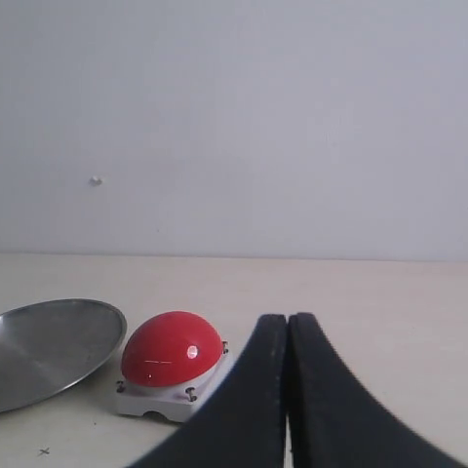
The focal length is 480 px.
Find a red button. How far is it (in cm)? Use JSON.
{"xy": [174, 346], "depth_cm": 42.2}
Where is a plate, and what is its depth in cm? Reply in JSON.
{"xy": [35, 350], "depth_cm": 53.4}
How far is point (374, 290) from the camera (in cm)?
62.5
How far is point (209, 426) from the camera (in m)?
0.071
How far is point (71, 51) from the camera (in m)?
0.676
